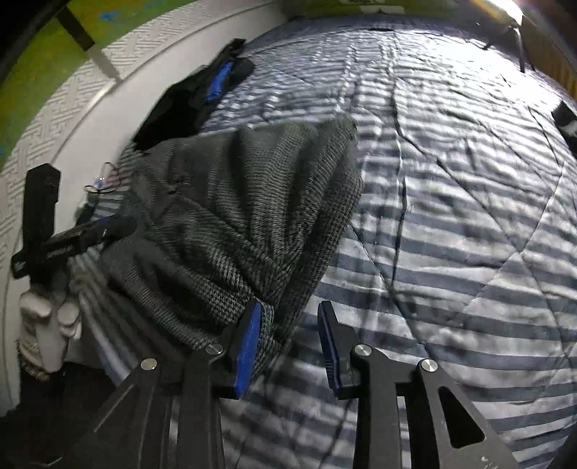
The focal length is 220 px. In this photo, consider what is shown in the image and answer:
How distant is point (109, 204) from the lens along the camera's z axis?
0.379m

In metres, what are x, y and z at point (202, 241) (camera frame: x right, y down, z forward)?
(-0.057, -0.004, 0.142)

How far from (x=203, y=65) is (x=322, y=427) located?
113.6 cm

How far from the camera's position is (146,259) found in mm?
158

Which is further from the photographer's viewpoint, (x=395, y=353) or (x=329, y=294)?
(x=329, y=294)

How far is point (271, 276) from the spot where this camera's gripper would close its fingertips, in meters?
0.023

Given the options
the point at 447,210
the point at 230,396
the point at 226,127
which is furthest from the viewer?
the point at 226,127

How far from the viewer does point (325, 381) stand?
0.378ft

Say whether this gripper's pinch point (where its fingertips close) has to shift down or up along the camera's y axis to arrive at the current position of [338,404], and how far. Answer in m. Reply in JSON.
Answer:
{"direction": "down", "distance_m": 0.056}

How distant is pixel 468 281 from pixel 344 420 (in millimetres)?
114

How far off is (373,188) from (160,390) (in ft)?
0.578

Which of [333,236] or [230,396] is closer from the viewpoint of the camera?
[230,396]

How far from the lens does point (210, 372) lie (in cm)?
6.5

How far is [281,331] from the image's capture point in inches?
5.22

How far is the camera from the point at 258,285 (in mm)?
131

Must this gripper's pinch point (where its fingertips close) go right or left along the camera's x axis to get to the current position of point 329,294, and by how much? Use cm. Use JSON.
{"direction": "right", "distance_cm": 2.4}

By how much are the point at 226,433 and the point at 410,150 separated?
271mm

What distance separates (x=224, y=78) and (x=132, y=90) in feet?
1.596

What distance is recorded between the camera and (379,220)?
0.480ft

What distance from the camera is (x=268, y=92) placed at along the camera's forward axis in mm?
298

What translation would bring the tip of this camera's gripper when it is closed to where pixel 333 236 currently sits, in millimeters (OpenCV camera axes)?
(25, -43, 2)

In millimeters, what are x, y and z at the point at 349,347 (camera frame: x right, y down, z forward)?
(23, 39, 79)

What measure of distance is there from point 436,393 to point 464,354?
0.073 metres

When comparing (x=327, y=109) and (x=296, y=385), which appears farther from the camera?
(x=327, y=109)

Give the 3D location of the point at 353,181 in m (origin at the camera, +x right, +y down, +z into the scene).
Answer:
(0.041, -0.042, 0.134)

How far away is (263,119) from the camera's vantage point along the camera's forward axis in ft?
0.850

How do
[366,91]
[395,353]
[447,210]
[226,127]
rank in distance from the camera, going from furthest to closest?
[226,127]
[366,91]
[447,210]
[395,353]
